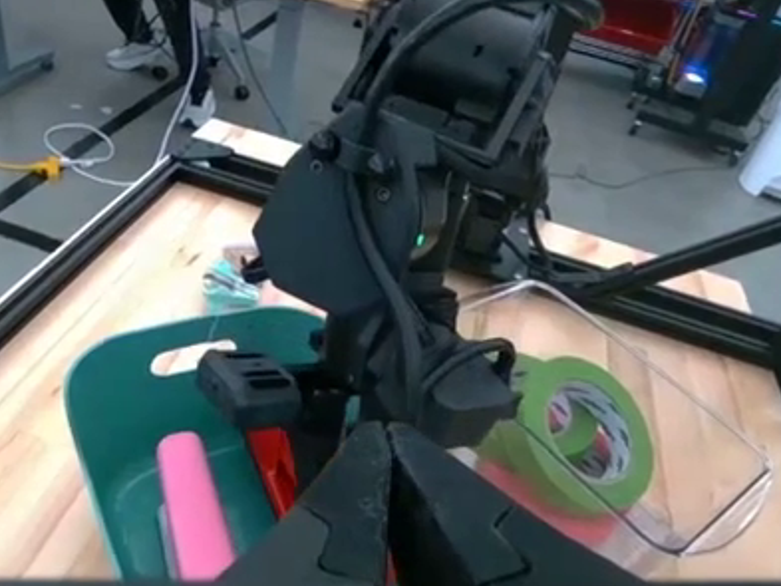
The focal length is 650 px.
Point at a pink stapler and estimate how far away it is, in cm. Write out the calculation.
Pixel: (187, 509)
Edges: (164, 515), (217, 498)
Apparent size = sqrt((217 - 164)^2 + (515 - 498)^2) = 56 px
Physical size ≈ 3.1 cm
Distance from the camera = focal length * physical size / apparent size = 650 * 3.1 / 56 = 36.0 cm
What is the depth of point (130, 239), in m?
0.678
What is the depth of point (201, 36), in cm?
255.9
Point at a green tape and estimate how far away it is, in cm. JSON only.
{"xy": [579, 424], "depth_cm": 51.2}
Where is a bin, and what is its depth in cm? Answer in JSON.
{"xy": [120, 439], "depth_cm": 43.7}
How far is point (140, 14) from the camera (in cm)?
292.5
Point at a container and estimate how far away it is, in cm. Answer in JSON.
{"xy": [724, 469], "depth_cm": 58.6}
